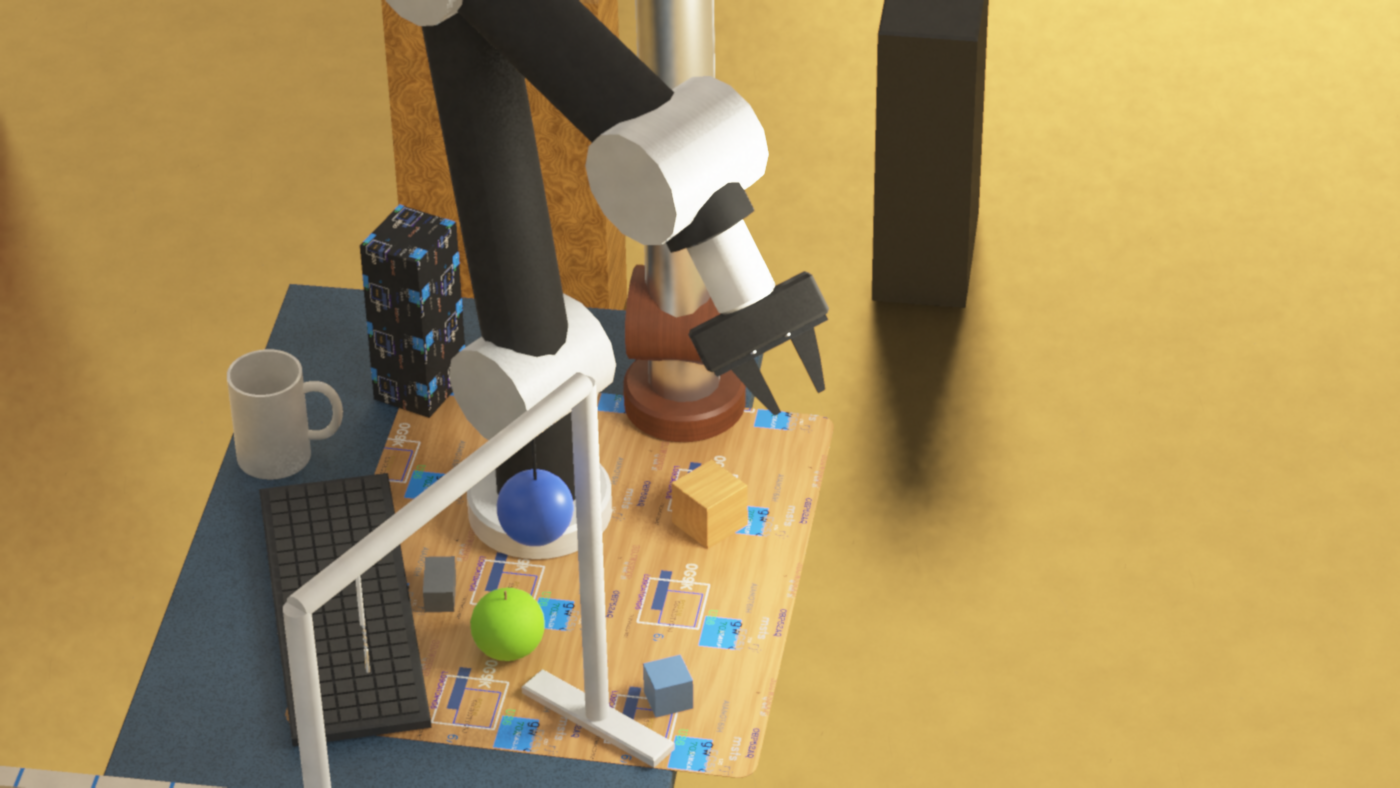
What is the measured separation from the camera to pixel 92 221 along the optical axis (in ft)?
17.167

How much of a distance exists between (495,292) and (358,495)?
1.062 ft

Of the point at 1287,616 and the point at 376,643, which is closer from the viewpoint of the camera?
the point at 376,643

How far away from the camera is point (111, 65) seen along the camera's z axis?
5.546 meters

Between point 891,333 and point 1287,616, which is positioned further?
point 891,333

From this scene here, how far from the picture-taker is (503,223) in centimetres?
328.5

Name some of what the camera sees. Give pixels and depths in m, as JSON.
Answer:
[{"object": "mug", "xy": [274, 413], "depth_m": 3.534}, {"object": "box", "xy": [412, 308], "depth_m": 3.570}]

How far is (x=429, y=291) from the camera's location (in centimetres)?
357.1

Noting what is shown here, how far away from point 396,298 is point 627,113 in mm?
563

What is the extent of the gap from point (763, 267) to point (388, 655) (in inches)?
21.88

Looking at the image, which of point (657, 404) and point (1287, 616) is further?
point (1287, 616)

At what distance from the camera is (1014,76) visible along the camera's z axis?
549.2 centimetres

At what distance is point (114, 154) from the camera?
5.362 metres

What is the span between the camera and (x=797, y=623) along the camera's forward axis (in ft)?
14.925

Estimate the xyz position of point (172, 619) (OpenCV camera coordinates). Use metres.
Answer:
(-0.510, 0.218, 3.429)

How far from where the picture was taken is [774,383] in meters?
4.923

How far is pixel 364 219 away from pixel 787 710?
1196mm

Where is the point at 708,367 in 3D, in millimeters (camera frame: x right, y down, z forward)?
(7, -23, 3125)
